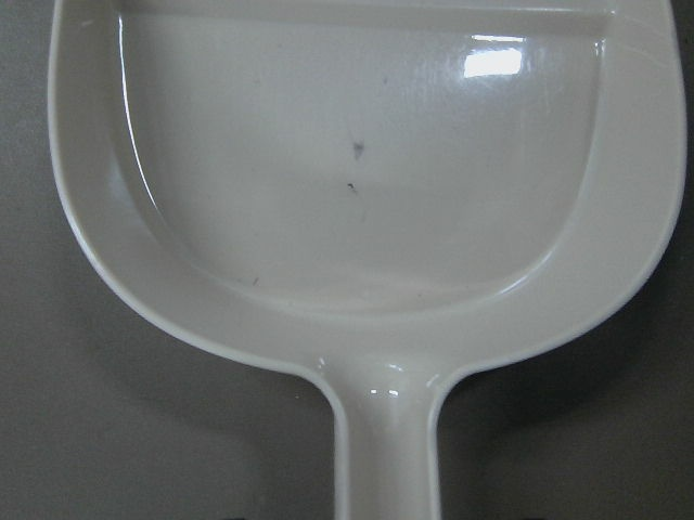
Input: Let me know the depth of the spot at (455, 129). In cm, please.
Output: 21.4 cm
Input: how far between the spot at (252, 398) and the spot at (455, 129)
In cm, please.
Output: 14.1 cm
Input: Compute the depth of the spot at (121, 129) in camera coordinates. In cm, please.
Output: 20.9 cm
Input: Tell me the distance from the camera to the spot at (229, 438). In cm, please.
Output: 20.6 cm
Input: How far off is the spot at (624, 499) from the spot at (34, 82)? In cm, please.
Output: 30.7 cm
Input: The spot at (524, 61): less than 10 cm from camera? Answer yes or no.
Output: No
